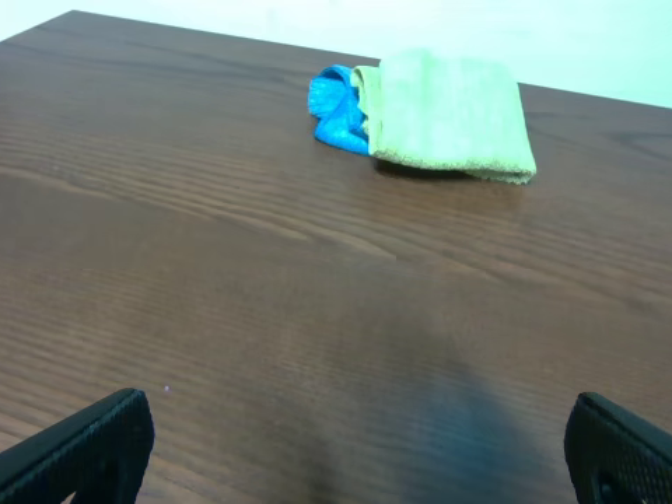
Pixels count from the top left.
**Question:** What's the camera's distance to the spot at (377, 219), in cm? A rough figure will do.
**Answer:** 36 cm

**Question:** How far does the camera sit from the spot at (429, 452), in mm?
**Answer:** 227 mm

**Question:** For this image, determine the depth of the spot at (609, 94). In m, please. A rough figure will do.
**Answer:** 0.54 m

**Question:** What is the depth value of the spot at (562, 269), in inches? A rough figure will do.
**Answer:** 13 in

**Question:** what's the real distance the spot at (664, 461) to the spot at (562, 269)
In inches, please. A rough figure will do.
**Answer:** 11 in

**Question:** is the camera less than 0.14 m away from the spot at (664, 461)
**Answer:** yes

